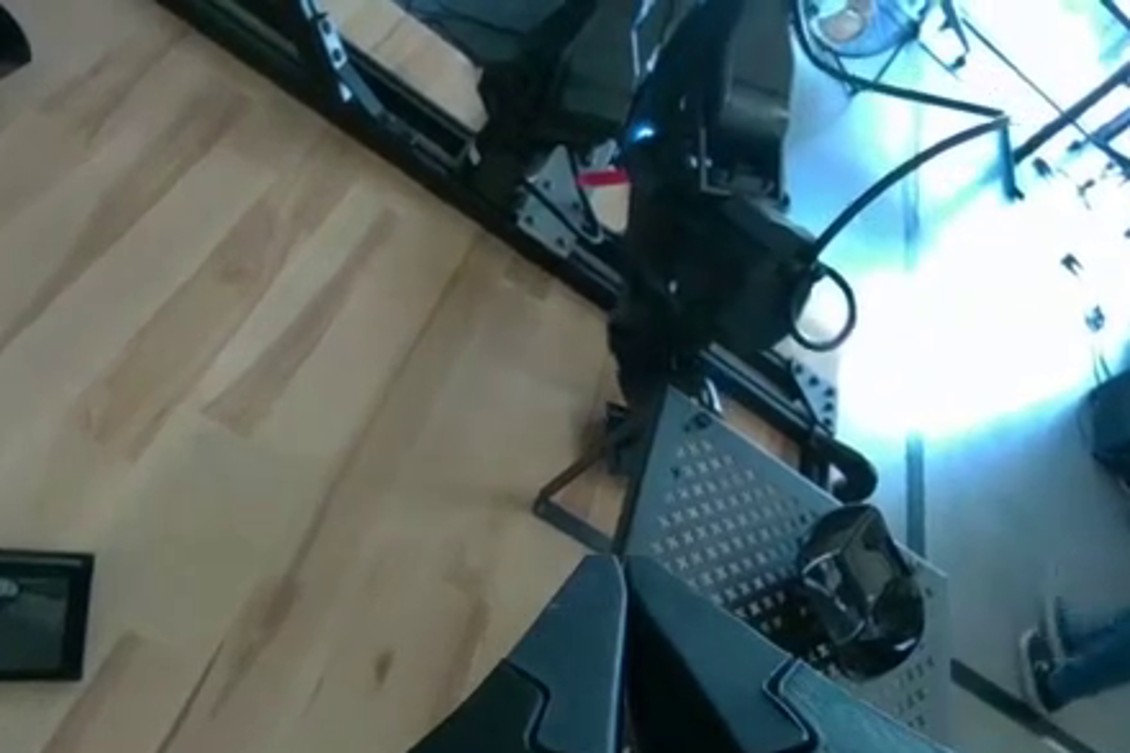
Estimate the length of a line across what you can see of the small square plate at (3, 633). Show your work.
Real size ≈ 5.9 cm
Opposite edges: (2, 678), (8, 550)
Size in the image = √((8 - 2)² + (678 - 550)²) = 128 px
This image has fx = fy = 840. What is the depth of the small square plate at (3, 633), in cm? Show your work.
Depth = focal length × real size / size in the image = 840 × 5.9 / 128 = 38.7 cm
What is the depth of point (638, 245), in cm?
52.3
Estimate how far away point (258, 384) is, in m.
0.511
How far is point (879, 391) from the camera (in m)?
2.690
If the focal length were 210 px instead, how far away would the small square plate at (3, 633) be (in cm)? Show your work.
Depth = focal length × real size / size in the image = 210 × 5.9 / 128 = 9.7 cm
